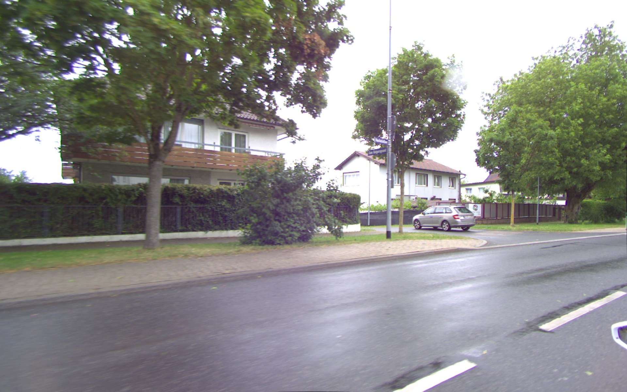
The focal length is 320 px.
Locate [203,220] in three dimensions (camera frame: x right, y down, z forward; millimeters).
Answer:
(-4569, 857, 13064)

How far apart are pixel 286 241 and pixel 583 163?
23251mm

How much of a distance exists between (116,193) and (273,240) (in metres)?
6.16

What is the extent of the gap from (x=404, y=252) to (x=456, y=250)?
177 centimetres

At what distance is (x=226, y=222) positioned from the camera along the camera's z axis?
13618 millimetres

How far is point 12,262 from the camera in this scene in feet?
19.2

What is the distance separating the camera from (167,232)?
12.2 metres

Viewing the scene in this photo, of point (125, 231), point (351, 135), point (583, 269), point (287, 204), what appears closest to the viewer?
point (583, 269)

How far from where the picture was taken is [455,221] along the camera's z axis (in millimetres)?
17861

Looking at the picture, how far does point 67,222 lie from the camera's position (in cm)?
1053

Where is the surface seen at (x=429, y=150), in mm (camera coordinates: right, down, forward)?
(4966, -2033, 14098)

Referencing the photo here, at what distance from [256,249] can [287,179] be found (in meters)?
2.34

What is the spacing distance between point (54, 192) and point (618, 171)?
32.0m

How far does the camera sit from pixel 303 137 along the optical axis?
9.43 m

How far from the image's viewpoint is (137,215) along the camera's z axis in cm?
1181

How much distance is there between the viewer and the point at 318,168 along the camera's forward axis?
10481mm

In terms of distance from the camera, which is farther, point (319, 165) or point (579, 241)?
point (579, 241)

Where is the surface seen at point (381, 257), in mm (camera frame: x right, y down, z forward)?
(1526, 1322, 7525)

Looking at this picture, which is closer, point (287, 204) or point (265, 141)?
point (287, 204)

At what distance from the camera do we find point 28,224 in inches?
391

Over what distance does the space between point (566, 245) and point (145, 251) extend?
12099 millimetres

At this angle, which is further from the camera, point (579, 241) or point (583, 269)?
point (579, 241)

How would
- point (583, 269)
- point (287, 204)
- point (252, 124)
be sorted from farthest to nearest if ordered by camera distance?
point (252, 124)
point (287, 204)
point (583, 269)
